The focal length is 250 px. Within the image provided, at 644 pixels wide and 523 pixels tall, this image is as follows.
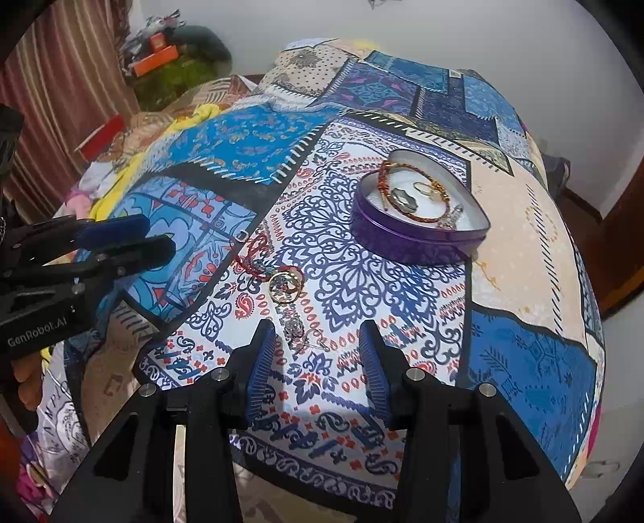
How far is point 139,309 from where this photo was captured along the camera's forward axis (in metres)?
0.147

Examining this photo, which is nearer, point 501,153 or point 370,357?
point 370,357

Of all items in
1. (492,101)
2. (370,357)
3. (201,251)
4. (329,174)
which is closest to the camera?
(370,357)

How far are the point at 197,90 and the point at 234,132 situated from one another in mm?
991

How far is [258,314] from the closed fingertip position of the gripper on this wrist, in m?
0.035

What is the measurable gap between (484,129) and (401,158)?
1.496 feet

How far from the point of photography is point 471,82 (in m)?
0.454

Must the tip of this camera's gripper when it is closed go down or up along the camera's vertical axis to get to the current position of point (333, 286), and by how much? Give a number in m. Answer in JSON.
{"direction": "up", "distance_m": 0.024}

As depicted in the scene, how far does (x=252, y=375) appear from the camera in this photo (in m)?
0.079

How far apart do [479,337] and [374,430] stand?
0.084 m

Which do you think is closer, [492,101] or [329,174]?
[329,174]

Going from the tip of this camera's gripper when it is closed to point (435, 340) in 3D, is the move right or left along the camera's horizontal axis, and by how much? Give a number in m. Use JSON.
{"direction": "right", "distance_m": 0.067}

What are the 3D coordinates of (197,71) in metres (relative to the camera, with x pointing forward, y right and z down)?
(1.093, -0.745, -1.252)

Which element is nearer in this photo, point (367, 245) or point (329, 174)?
point (367, 245)

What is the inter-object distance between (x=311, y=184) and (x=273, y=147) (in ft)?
0.291

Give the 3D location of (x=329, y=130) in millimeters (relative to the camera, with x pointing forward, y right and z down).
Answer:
(245, 17, -149)

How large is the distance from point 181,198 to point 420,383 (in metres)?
0.216

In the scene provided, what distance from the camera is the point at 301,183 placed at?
21.0cm

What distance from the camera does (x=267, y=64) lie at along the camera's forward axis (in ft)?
3.882

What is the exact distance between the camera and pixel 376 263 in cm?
15.7

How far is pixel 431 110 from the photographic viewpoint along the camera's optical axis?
0.428m

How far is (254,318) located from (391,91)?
546 millimetres

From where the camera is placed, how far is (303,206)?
0.608 ft

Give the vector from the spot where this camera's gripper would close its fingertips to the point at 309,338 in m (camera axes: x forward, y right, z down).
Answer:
(0.001, -0.003, 0.002)

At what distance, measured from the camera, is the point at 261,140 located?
0.858ft

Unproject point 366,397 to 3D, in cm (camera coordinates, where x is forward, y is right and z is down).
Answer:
(10.6, 2.5, 6.3)

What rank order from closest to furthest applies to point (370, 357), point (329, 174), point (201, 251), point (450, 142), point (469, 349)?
point (370, 357) < point (469, 349) < point (201, 251) < point (329, 174) < point (450, 142)
